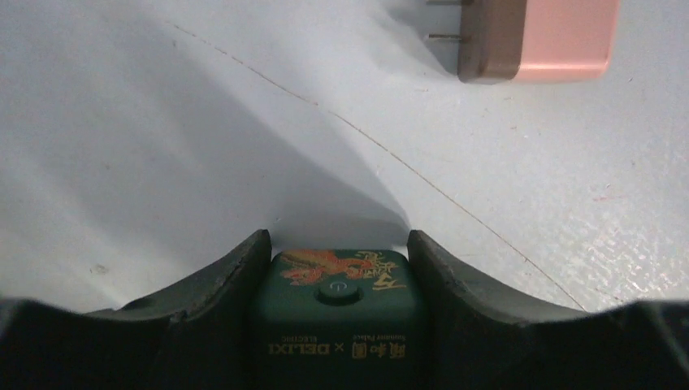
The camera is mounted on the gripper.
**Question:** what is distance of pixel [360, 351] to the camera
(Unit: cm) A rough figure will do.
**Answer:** 9 cm

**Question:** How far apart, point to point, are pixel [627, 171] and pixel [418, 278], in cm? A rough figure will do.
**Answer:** 11 cm

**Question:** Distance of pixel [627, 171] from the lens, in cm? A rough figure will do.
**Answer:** 15 cm

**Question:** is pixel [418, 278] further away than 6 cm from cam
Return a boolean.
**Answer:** true

